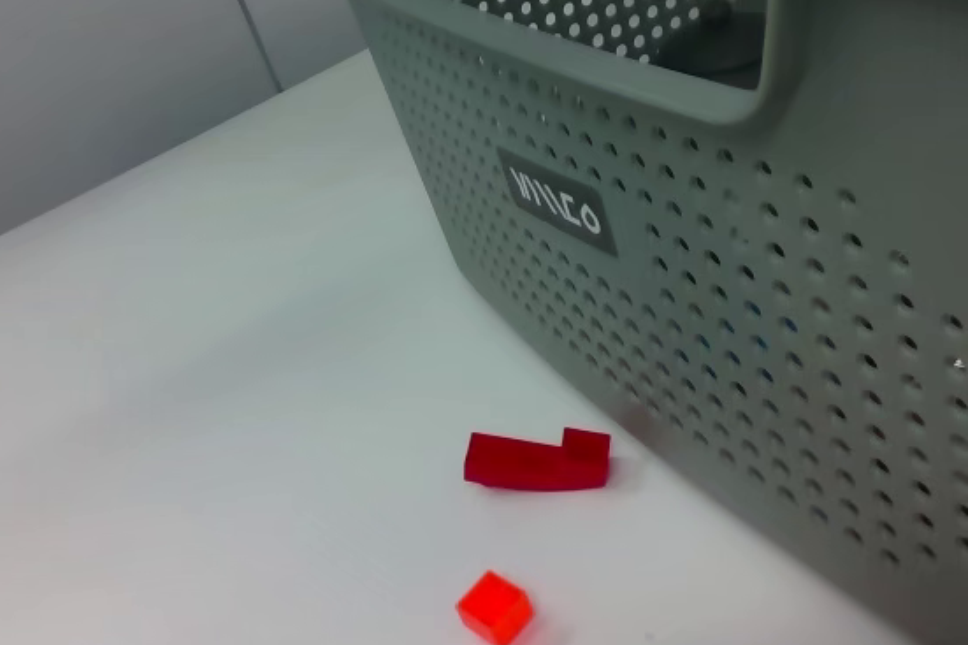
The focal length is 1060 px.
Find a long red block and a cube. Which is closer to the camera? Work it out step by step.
Long red block: pixel (536, 461), depth ~ 35.5 cm
Cube: pixel (496, 608), depth ~ 31.0 cm
Compare the depths: 31.0 < 35.5
Answer: cube
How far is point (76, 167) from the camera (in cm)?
81.6
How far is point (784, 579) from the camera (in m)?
0.30
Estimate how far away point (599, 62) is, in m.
0.24
